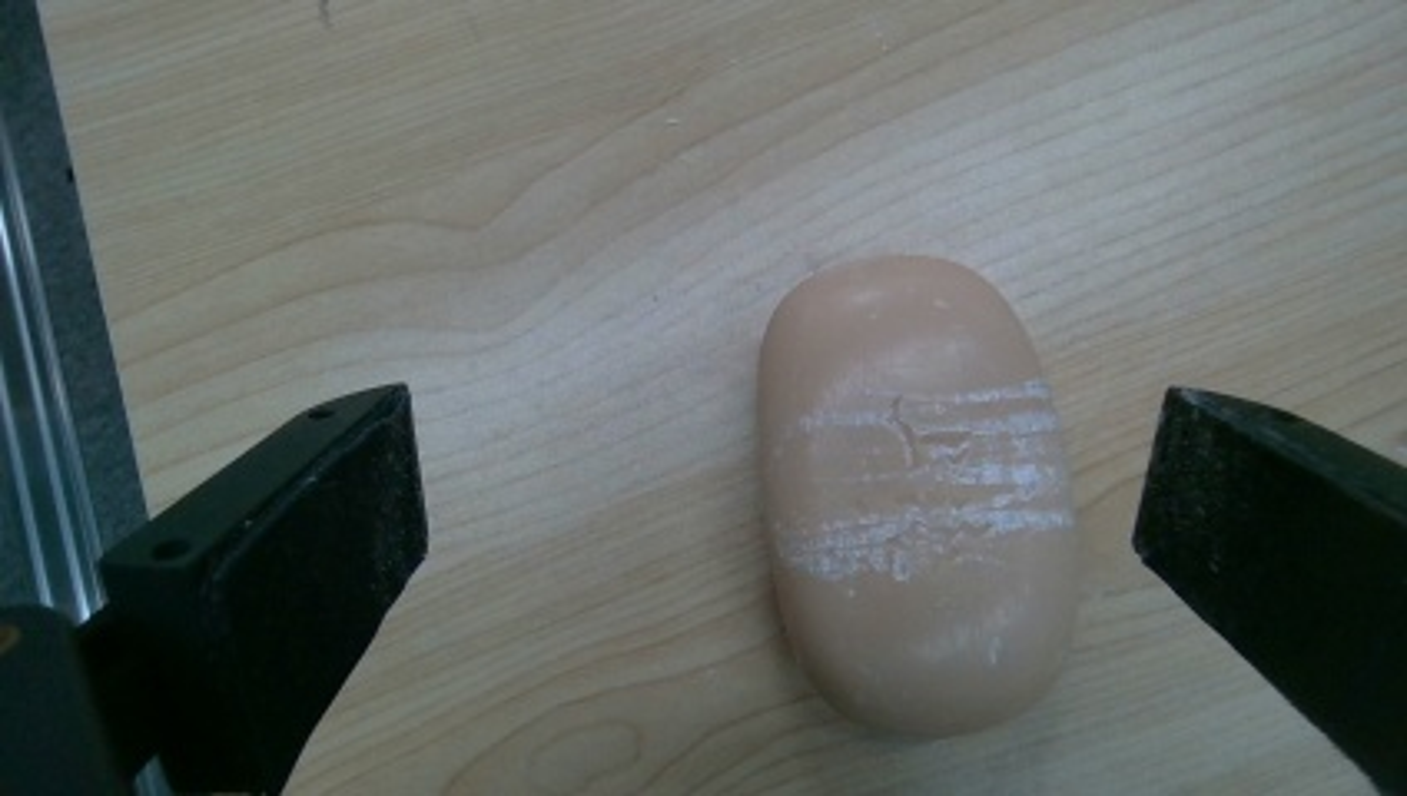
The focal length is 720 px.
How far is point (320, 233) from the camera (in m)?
0.173
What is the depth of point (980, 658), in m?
0.125
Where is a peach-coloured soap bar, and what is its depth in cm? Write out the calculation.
Pixel: (920, 495)
Opposite edges: (884, 256), (947, 733)
Apparent size = sqrt((947 - 884)**2 + (733 - 256)**2) = 481 px
Actual size ~ 9.0 cm
Depth = focal length * actual size / apparent size = 720 * 9.0 / 481 = 13.5 cm
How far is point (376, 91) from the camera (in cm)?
17.8
